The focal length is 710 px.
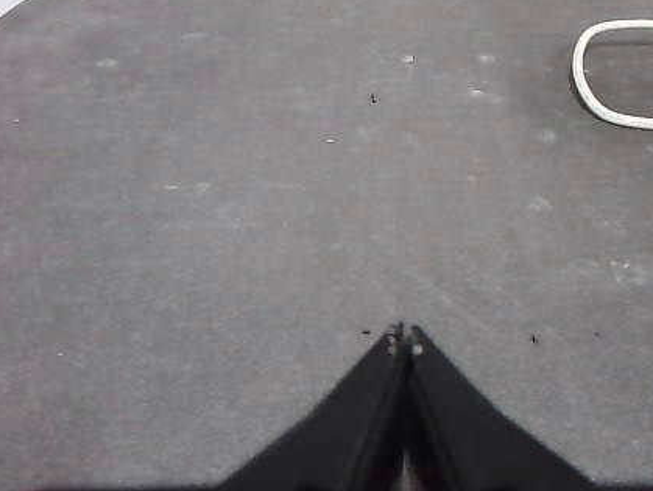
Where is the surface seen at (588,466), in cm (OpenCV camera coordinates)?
(9.3, 7.9, 24.9)

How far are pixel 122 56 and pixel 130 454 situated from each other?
402mm

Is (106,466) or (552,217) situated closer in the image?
(106,466)

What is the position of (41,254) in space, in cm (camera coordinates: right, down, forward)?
(-14.0, 0.4, 36.9)

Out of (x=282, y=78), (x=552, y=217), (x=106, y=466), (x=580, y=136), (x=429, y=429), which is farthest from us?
(x=282, y=78)

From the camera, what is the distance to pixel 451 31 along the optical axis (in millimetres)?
617

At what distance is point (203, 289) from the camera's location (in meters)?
0.341

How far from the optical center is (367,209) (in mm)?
389

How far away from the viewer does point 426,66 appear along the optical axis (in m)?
0.554

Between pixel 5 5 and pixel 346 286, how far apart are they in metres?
0.609

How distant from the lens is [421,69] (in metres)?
0.548

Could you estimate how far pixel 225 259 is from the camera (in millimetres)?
358

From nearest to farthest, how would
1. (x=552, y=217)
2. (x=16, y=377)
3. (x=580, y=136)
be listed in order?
1. (x=16, y=377)
2. (x=552, y=217)
3. (x=580, y=136)

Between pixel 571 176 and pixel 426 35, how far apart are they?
25.7 centimetres

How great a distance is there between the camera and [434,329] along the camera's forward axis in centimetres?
31.0

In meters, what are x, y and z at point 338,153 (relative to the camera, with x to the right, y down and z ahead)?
(0.008, -0.058, 0.443)

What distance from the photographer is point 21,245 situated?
0.376m

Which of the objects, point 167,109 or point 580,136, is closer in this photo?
point 580,136

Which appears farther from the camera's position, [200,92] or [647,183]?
[200,92]

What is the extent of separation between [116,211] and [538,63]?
0.348m

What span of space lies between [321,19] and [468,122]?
24.4 centimetres

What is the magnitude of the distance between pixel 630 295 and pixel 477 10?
42.7 cm

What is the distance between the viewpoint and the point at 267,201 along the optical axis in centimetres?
40.0
